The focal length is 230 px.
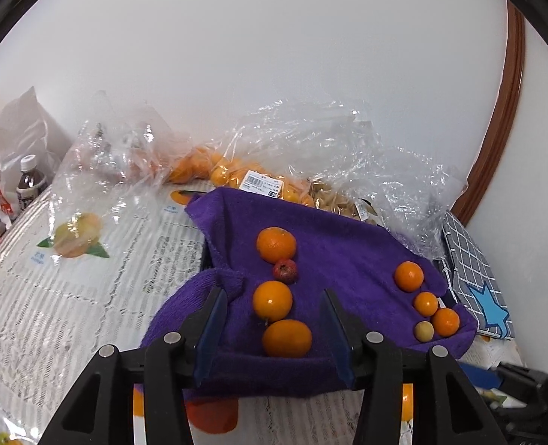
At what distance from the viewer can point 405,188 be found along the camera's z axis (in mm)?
363

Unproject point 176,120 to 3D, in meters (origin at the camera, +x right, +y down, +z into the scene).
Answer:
(-0.181, -0.192, 0.373)

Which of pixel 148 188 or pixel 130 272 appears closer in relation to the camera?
pixel 130 272

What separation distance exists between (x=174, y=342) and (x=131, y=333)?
0.316 ft

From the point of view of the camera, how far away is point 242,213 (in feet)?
0.899

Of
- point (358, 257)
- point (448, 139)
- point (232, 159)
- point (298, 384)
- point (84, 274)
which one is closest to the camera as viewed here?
point (298, 384)

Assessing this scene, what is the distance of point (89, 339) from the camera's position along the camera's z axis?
0.107 metres

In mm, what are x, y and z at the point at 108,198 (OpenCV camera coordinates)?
(-179, -28, 203)

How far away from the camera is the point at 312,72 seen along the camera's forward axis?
364mm

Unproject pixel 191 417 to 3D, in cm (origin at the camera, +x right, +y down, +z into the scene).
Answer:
(-5.1, 11.9, 9.6)

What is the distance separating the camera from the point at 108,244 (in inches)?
7.25

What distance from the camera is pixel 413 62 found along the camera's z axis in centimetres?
35.3

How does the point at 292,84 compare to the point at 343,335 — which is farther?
the point at 292,84

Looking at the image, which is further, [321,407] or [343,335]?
[321,407]

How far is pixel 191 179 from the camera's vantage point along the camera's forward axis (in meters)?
0.337

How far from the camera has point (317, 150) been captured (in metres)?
0.391

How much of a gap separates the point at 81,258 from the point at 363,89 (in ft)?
1.723

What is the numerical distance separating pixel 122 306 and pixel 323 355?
166mm

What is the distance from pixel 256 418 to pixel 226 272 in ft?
0.376

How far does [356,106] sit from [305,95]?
123 mm

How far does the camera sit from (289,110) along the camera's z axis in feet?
1.143

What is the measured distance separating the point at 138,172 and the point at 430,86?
24.14 inches

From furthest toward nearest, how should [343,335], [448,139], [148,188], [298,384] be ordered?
[448,139], [148,188], [298,384], [343,335]
